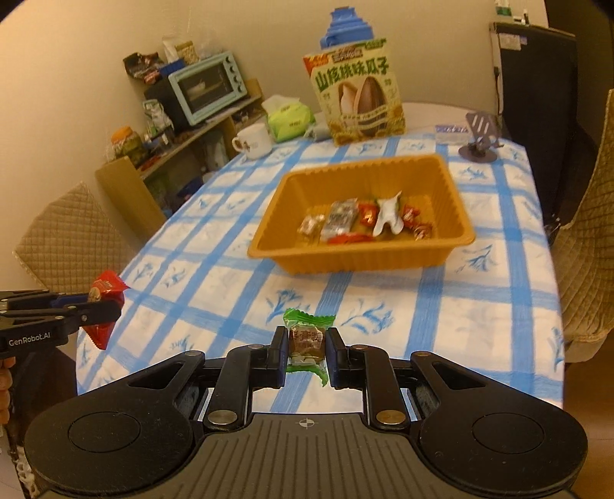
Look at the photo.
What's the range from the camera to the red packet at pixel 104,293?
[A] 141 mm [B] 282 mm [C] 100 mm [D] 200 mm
[D] 200 mm
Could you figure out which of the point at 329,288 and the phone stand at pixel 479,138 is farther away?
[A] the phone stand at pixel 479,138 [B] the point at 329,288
[A] the phone stand at pixel 479,138
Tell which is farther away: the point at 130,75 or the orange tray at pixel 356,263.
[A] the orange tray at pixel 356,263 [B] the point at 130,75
[B] the point at 130,75
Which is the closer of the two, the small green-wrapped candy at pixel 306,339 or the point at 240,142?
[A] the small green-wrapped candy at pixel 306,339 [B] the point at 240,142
[A] the small green-wrapped candy at pixel 306,339
